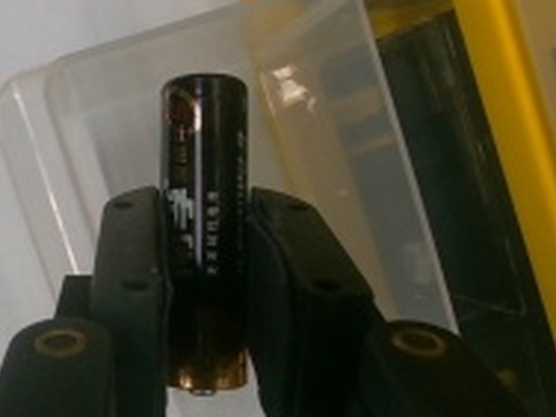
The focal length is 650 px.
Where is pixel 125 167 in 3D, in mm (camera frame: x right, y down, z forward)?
(-54, -15, 222)

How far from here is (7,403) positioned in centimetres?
5.9

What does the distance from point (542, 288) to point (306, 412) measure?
0.080 m

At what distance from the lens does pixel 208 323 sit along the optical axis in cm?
9.7

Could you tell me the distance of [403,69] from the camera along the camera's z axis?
0.751ft

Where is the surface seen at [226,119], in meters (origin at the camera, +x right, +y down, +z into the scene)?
(-0.008, -0.014, 0.100)

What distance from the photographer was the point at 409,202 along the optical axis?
0.490ft

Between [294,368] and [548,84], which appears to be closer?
[294,368]

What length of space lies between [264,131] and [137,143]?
44 millimetres

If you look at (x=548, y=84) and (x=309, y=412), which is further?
(x=548, y=84)

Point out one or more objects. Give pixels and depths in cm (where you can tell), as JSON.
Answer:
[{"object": "clear bin", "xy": [119, 125]}, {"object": "single battery", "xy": [205, 229], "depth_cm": 9.7}]

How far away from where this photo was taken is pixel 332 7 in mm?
147

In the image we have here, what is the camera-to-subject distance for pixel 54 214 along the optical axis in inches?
4.64

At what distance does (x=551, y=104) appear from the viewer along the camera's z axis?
0.132m

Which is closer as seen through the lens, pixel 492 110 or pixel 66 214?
pixel 66 214

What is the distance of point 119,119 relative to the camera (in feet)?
0.724

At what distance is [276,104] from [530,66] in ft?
0.319
